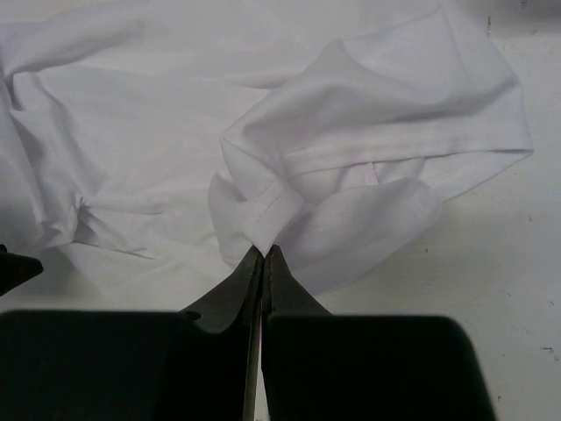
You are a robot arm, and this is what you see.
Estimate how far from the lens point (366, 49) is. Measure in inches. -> Its depth is about 9.3 in.
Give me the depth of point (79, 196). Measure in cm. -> That's 30.2 cm.
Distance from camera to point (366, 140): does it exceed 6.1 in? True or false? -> True.
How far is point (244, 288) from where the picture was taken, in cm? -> The camera is 9.4 cm from point (244, 288).
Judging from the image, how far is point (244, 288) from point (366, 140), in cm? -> roughly 18.7 cm
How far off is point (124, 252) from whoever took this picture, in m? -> Point (124, 252) sits about 0.325 m away.
